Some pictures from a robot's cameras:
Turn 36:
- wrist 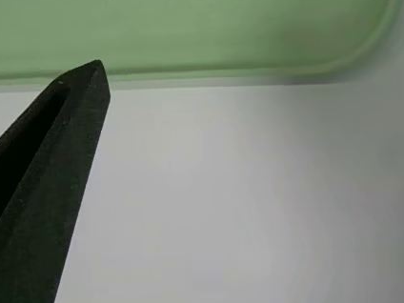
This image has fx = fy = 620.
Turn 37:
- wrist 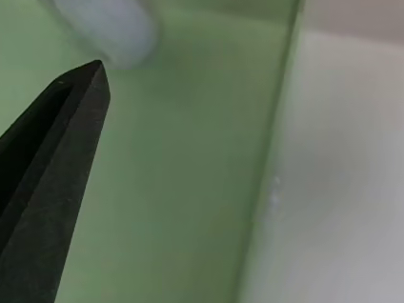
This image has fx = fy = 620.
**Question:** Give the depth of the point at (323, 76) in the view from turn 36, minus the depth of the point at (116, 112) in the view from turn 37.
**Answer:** -6.3 cm

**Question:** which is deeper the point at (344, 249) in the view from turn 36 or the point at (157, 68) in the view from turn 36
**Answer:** the point at (157, 68) in the view from turn 36

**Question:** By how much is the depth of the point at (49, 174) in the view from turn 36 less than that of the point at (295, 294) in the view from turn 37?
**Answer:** 18.3 cm

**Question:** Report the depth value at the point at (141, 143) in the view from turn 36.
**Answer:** about 30.8 cm

